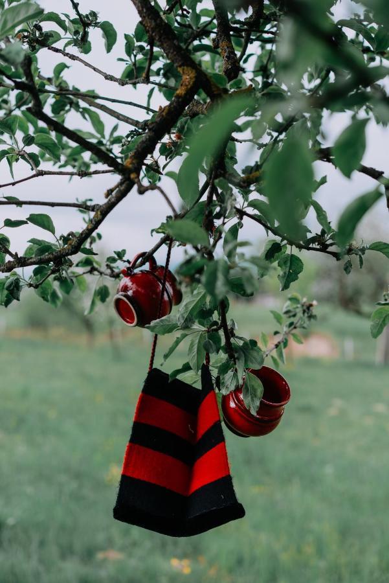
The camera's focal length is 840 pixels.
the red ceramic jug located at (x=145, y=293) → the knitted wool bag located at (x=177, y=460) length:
0.3 m.
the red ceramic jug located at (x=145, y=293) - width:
0.1 m.
